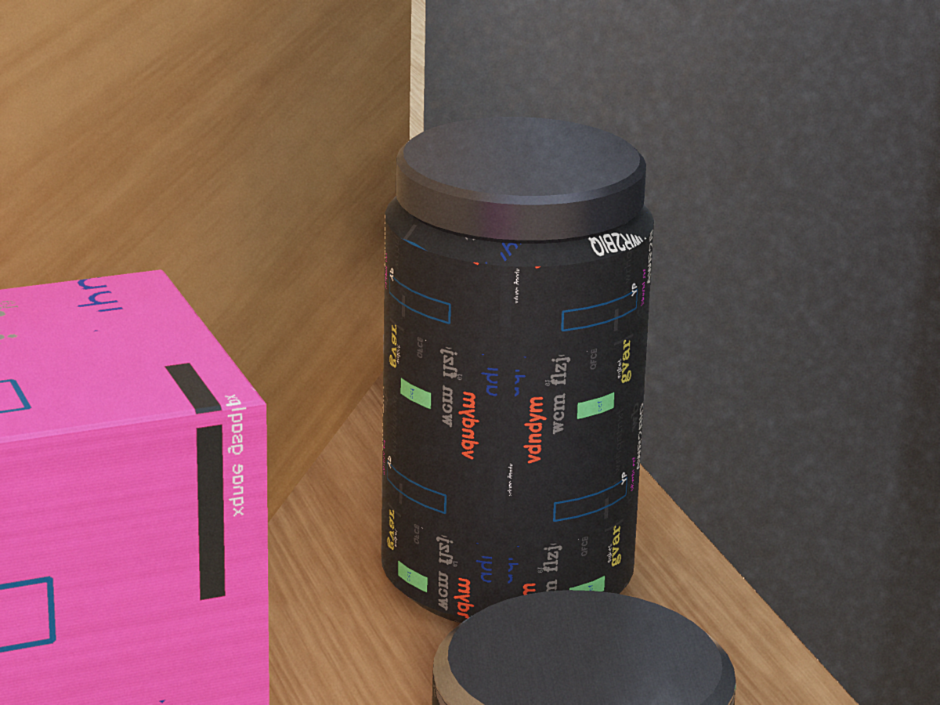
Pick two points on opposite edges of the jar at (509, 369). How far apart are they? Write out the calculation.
Physical size ≈ 8.0 cm
Endpoints: (383, 368), (644, 371)
Size in pixels = √((644 − 383)² + (371 − 368)²) = 261 px
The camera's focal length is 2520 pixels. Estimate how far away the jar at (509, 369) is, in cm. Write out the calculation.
Distance = focal length × physical size ÷ size in pixels = 2520 × 8.0 ÷ 261 = 77.2 cm
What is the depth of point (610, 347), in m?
0.755
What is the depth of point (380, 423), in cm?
92.4
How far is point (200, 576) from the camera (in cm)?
48.9
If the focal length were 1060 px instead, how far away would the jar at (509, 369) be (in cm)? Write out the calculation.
Distance = focal length × physical size ÷ size in pixels = 1060 × 8.0 ÷ 261 = 32.5 cm
